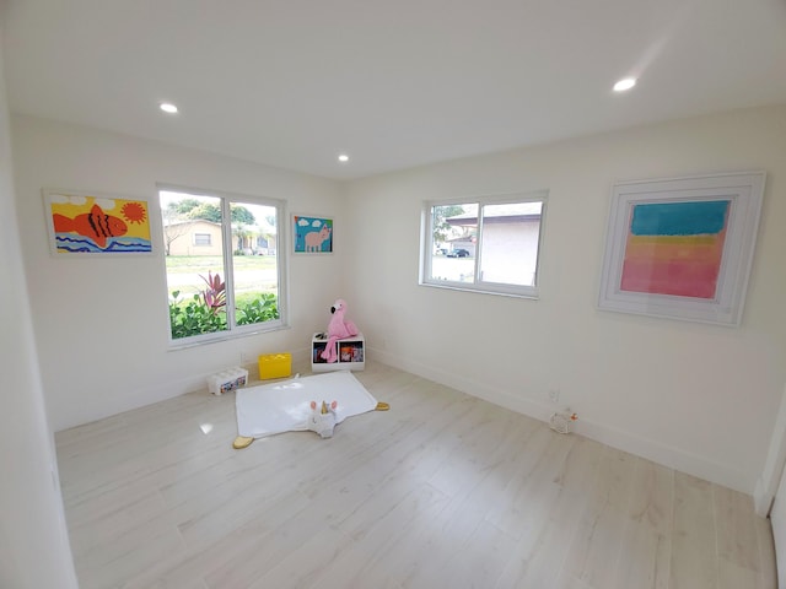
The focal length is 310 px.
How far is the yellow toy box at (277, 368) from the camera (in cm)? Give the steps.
Opposite edges: (257, 366), (292, 366)
Physical span: about 37.4 cm
Span in pixels = 292 - 257 = 35 px
Distance from the camera = focal length * physical span / span in pixels = 310 * 37.4 / 35 = 331.3 cm
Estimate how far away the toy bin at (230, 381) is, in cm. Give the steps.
Opposite edges: (207, 386), (248, 374)
Physical span: about 41.8 cm
Span in pixels = sqrt((248 - 207)^2 + (386 - 374)^2) = 43 px
Distance from the camera = focal length * physical span / span in pixels = 310 * 41.8 / 43 = 301.3 cm
